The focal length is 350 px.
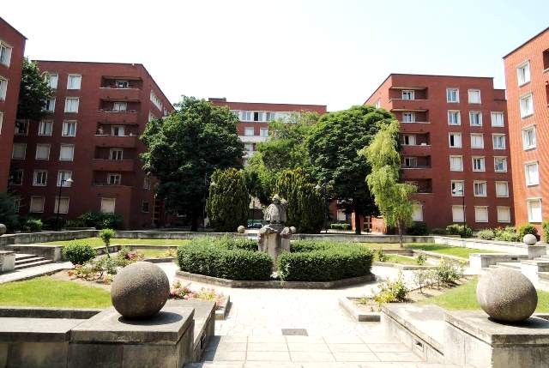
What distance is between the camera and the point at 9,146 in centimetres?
2895

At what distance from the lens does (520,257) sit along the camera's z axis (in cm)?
1747

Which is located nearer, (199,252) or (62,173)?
(199,252)

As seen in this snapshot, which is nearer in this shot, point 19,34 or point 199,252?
point 199,252

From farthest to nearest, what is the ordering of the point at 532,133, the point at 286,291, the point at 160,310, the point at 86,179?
the point at 86,179 → the point at 532,133 → the point at 286,291 → the point at 160,310

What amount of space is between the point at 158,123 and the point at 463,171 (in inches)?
1381

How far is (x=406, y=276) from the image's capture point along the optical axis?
15641 millimetres

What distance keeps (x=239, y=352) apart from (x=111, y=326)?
96.5 inches

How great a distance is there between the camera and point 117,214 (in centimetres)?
3656

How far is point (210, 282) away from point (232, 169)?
68.2 ft

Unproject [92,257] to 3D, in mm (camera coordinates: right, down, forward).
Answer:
(-7683, 3109, 14758)

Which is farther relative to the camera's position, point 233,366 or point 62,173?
point 62,173

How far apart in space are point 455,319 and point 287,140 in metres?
38.9

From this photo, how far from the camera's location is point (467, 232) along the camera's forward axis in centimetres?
3538

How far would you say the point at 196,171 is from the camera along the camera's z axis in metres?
35.7

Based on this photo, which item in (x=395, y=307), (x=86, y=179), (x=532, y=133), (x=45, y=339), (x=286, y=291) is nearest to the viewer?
(x=45, y=339)

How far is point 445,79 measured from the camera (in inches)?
1630

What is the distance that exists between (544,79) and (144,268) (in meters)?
33.2

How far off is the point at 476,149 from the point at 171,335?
44.7 m

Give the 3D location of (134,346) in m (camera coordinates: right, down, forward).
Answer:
(-1.84, 2.13, 4.61)

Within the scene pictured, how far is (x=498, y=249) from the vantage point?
21.8 meters

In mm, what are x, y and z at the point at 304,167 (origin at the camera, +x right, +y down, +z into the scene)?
(3544, -1897, 40750)

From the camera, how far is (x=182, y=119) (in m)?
37.3
